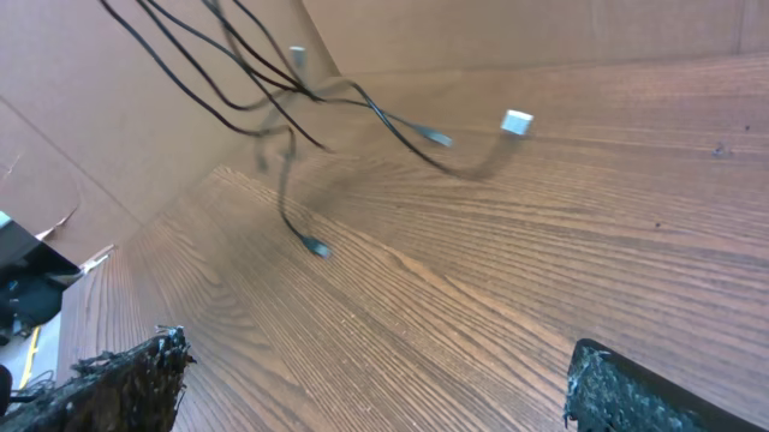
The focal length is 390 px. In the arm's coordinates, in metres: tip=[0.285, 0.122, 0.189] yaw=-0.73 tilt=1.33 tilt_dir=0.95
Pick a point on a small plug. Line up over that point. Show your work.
Small plug: at (316, 246)
Going straight down, the gripper lands: below the picture
Gap right in the picture: about -0.187 m
Gap up in the picture: about 0.311 m
Picture right, in the arm's axes = (cos(yaw), sin(yaw)) = (cos(-0.73), sin(-0.73)) = (0.745, -0.667)
Picture up, in the arm's axes = (-sin(yaw), cos(yaw)) = (0.667, 0.745)
Move = gap right * picture right + gap up * picture up = -0.187 * (0.745, -0.667) + 0.311 * (0.667, 0.745) = (0.068, 0.356) m
Goal = tip + move = (0.285, 0.122) + (0.068, 0.356) = (0.353, 0.478) m
Distance to move = sqrt(0.068^2 + 0.356^2) = 0.362 m
Lined up to begin with (within 0.02 m)? 0.362 >= 0.02, so no
